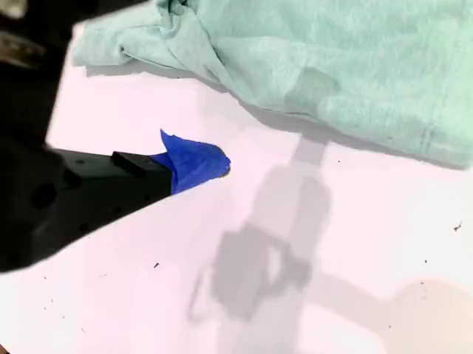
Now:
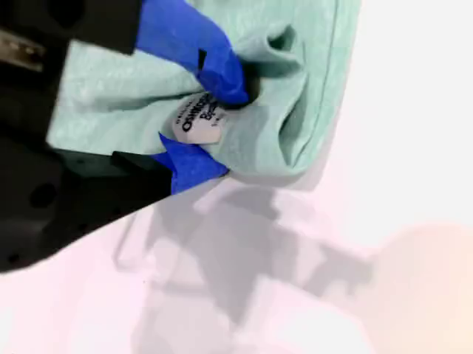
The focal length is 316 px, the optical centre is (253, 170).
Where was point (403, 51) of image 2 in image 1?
out of view
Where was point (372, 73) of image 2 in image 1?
out of view
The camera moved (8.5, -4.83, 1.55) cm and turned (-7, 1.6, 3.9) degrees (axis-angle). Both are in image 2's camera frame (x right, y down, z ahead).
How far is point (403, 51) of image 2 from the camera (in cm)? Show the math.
In image 1: out of view, so can't triangulate
Depth by eye ~ 9.5 cm
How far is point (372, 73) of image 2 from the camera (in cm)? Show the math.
In image 1: out of view, so can't triangulate
Depth by eye ~ 9.9 cm
